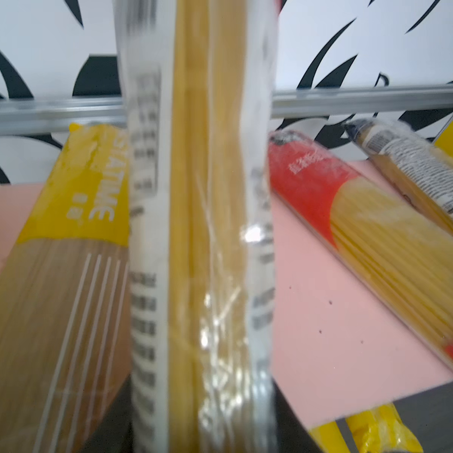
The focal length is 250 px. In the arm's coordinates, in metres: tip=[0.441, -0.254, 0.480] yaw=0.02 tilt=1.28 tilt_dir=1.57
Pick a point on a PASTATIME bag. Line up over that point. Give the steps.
PASTATIME bag: at (60, 274)
Going straight down, the gripper lands at: (187, 403)
Error right in the picture ~ -0.072 m
Error up in the picture ~ 0.047 m
Picture right, in the arm's axes = (cos(yaw), sin(yaw)) = (cos(0.02), sin(0.02)) = (1.000, 0.020)
Picture up, in the arm's axes = (-sin(yaw), cos(yaw)) = (-0.020, 1.000)
Move = error right * picture right + error up * picture up = -0.072 * (1.000, 0.020) + 0.047 * (-0.020, 1.000) = (-0.073, 0.046) m
Target = tip + move = (0.441, -0.254) + (-0.073, 0.046) = (0.368, -0.208) m
Length of the move = sqrt((-0.073)**2 + 0.046**2) = 0.086 m
Lined up to begin with (within 0.02 m)? 0.086 >= 0.02, so no
